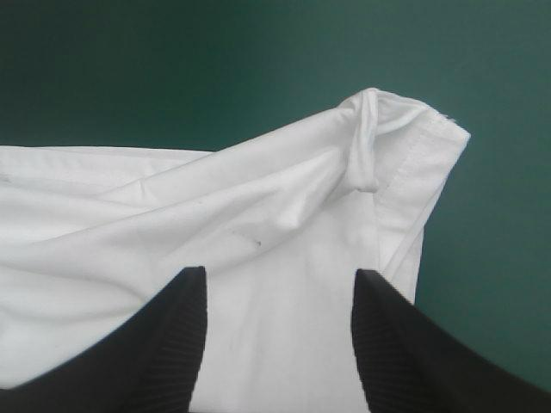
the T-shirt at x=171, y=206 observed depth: 26.1 centimetres
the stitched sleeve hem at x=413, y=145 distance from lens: 24.6 centimetres
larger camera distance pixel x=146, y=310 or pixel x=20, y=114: pixel x=20, y=114
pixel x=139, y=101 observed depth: 29.0 centimetres
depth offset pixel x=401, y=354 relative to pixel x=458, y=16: -16.7 centimetres
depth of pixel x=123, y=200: 28.7 centimetres
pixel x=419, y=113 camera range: 24.5 centimetres
